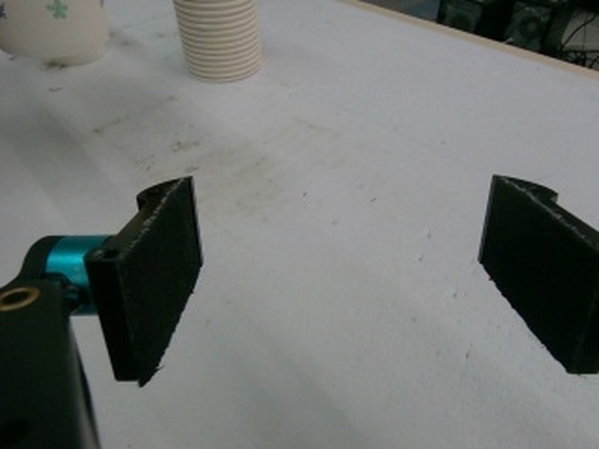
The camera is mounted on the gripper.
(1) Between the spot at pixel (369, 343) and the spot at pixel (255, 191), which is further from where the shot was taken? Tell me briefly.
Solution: The spot at pixel (255, 191) lies farther out.
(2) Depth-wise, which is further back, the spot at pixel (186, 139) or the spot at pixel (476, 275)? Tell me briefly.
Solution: The spot at pixel (186, 139) lies farther out.
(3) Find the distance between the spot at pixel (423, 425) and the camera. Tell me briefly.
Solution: Looks like 16.6cm.
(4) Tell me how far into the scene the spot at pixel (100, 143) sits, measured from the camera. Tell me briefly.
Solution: 30.9cm from the camera.
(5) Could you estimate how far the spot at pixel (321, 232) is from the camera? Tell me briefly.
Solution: That's 24.2cm.
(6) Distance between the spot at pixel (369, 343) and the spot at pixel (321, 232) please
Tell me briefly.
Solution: 7.4cm
